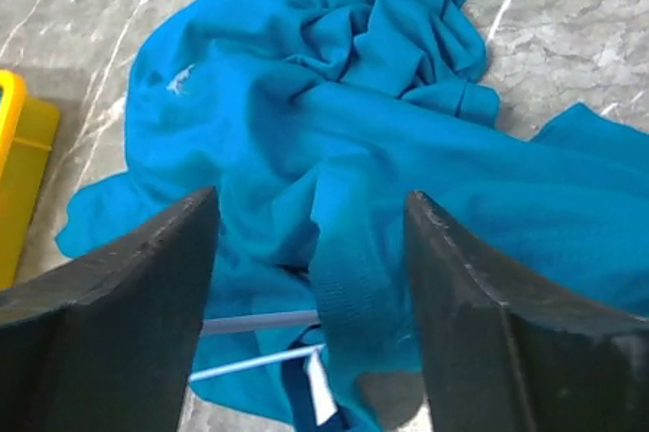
> How much left-right adjustment before the fingers are lined up with the small white label at (324, 405) (millimetres)? No need to be exact. Spell it out.
Four millimetres to the right.
> How far does the camera sit from the small white label at (324, 405) (millimetres)? No need to be exact. Spell it out.
Three hundred seven millimetres.
